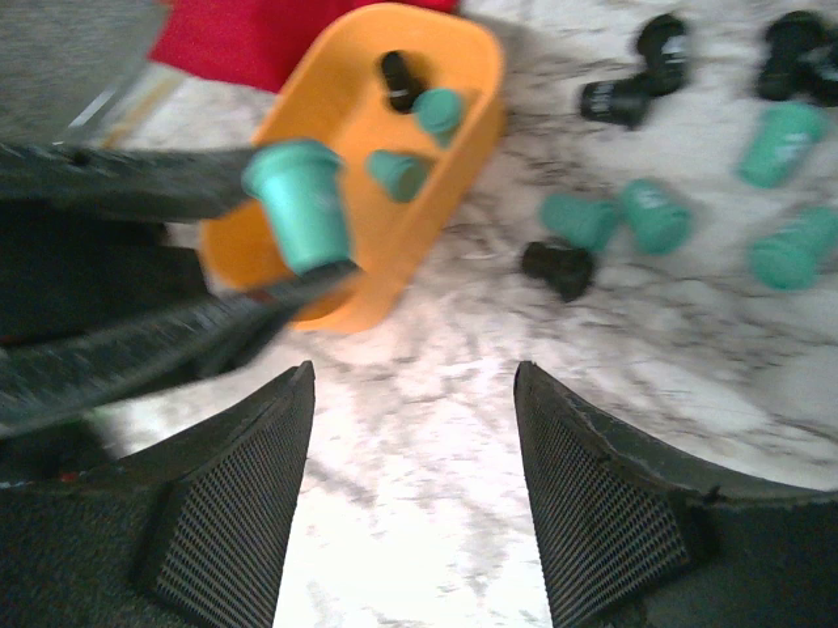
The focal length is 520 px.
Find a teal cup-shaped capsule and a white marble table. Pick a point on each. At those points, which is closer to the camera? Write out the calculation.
Teal cup-shaped capsule: pixel (299, 203), depth ≈ 17.7 cm
White marble table: pixel (432, 445), depth ≈ 34.6 cm
Depths: 17.7 < 34.6
Closer: teal cup-shaped capsule
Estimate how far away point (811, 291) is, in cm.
29.0
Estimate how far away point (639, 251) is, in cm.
33.1
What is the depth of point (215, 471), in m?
0.078
